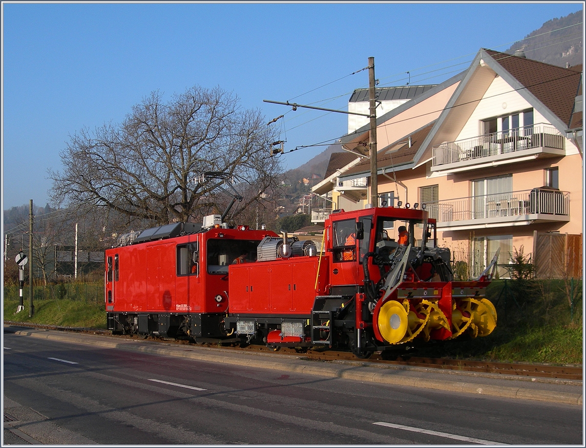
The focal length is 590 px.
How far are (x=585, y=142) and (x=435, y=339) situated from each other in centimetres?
721

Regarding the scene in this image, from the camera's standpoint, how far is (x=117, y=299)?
24.1 meters

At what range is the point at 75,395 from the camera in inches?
437

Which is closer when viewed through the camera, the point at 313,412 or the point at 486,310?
the point at 313,412

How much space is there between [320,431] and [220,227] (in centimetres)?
1146

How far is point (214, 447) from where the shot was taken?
7.17 meters

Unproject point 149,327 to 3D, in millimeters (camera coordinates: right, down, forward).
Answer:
(-5228, 3785, 21500)

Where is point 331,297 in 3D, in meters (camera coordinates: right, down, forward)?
(0.89, 1.69, 13.55)

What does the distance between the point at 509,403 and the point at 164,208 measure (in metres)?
27.0

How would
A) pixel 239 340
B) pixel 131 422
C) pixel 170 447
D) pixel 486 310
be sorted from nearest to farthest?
pixel 170 447
pixel 131 422
pixel 486 310
pixel 239 340

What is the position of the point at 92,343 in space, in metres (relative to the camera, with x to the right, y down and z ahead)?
(-7.55, 4.50, 22.20)

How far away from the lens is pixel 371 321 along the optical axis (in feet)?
41.9

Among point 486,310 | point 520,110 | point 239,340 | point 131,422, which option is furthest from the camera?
point 520,110

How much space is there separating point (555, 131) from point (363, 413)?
2007 centimetres

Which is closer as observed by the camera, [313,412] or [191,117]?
[313,412]

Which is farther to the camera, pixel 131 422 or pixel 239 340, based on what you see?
pixel 239 340

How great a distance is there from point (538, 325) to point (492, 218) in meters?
10.9

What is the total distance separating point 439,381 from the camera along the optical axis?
11023 mm

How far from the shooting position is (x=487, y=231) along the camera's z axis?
27922mm

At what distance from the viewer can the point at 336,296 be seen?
13422 millimetres

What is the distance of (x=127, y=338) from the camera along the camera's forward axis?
77.3ft

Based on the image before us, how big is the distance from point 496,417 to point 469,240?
63.7ft

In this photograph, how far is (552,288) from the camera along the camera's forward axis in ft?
56.9
